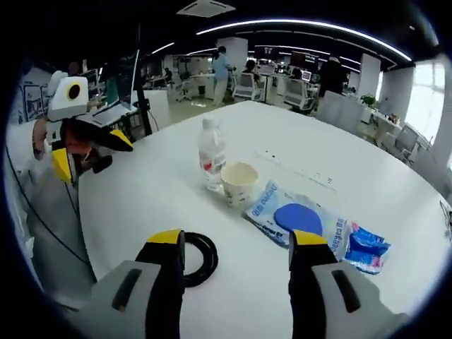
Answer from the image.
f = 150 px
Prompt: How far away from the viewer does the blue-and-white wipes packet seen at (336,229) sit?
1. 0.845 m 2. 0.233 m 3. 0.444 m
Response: 2. 0.233 m

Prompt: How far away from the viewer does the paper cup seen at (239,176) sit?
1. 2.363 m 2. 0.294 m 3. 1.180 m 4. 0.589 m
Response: 2. 0.294 m

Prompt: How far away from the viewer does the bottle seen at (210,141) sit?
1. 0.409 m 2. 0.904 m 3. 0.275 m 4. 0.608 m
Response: 3. 0.275 m

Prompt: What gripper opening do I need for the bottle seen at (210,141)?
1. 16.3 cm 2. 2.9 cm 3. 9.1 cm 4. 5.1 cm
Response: 4. 5.1 cm

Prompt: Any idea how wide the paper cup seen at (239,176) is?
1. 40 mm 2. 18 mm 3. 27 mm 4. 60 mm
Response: 4. 60 mm

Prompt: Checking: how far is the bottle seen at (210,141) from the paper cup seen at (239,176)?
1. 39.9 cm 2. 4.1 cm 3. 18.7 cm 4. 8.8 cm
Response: 4. 8.8 cm

